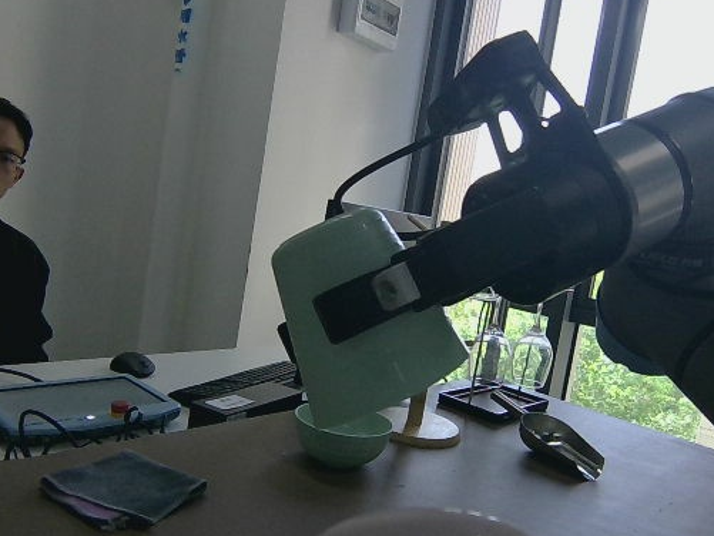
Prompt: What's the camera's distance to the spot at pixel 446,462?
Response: 93.4 cm

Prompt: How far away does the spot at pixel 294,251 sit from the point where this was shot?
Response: 29.5 cm

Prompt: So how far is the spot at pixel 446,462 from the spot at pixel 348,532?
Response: 84.2 cm

